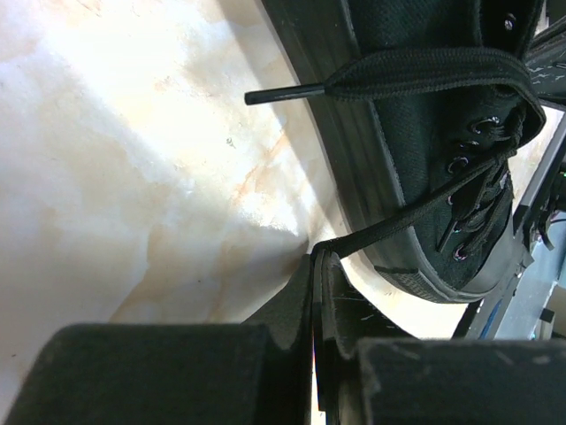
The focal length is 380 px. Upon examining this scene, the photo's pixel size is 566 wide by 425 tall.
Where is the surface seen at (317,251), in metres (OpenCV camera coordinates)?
(0.013, 0.015, 0.147)

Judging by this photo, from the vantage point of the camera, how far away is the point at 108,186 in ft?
0.300

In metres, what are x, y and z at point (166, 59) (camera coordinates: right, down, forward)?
(-0.027, -0.036, 0.093)

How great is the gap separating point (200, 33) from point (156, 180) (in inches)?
1.49

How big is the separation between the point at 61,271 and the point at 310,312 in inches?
2.26

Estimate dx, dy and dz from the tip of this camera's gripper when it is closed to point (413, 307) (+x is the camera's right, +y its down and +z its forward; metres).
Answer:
(0.074, 0.045, 0.104)

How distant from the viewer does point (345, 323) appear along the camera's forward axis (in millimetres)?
84

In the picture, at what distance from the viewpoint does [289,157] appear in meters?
0.130

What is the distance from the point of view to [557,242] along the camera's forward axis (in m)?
0.675

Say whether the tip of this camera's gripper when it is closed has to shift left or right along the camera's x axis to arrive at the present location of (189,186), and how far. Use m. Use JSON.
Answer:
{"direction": "left", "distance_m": 0.040}

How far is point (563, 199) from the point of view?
45.9 centimetres

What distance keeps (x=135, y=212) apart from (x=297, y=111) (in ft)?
0.198

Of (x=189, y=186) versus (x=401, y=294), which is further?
(x=401, y=294)

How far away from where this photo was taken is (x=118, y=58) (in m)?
0.086

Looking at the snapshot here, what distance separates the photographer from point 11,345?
87 mm

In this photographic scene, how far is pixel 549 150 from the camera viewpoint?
454 mm

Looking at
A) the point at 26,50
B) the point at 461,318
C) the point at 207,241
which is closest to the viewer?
the point at 26,50

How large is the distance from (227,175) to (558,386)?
9.7cm

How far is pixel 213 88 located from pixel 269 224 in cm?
4.9

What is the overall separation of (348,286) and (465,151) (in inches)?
2.88

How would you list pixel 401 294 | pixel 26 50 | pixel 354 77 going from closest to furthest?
1. pixel 26 50
2. pixel 354 77
3. pixel 401 294

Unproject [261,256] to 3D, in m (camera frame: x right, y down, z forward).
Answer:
(-0.007, 0.015, 0.134)

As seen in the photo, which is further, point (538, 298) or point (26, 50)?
point (538, 298)

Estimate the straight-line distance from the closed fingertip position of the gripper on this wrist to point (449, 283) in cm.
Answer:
7.5

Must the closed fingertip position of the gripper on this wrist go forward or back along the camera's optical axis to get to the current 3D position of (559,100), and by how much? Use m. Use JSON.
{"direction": "forward", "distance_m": 0.045}

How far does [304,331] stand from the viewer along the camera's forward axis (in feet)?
0.258

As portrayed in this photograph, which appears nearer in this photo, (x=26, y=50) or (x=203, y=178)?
(x=26, y=50)
